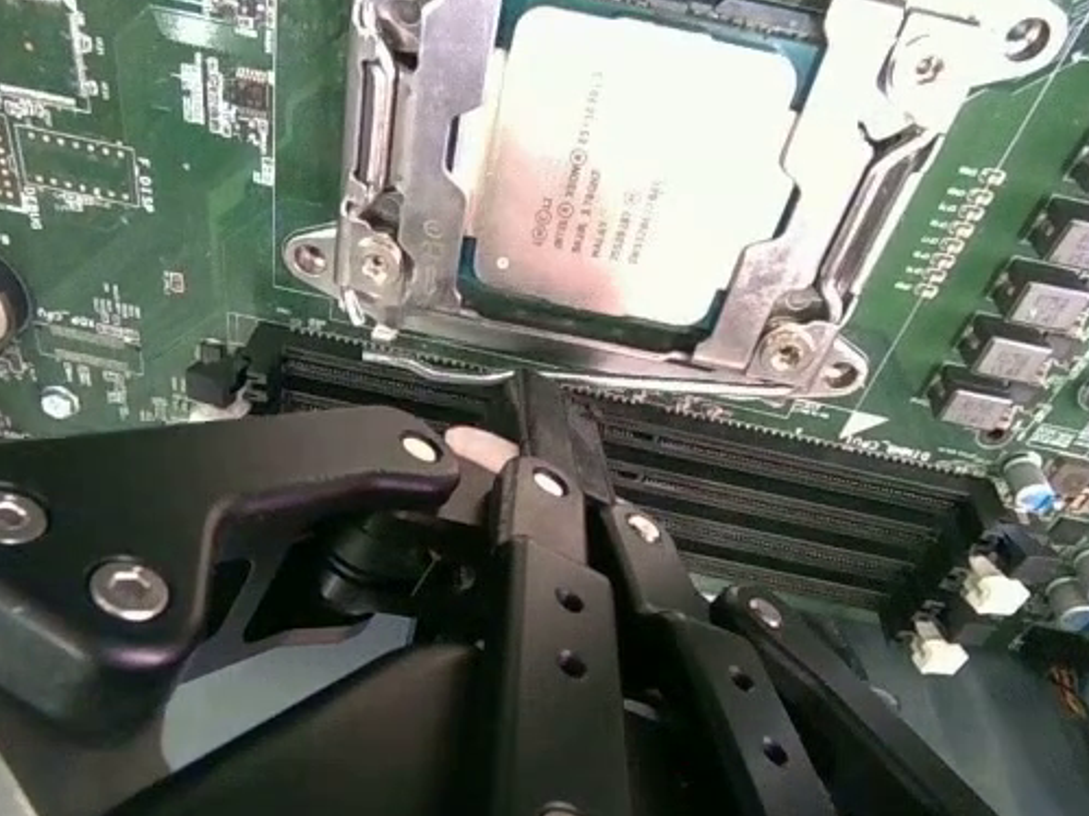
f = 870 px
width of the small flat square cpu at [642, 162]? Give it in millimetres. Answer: ~46 millimetres
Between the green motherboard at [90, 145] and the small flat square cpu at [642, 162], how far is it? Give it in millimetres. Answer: ~90 millimetres
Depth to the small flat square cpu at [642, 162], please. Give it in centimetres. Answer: ~12.4 centimetres
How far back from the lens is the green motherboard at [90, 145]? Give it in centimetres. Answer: ~14.2 centimetres
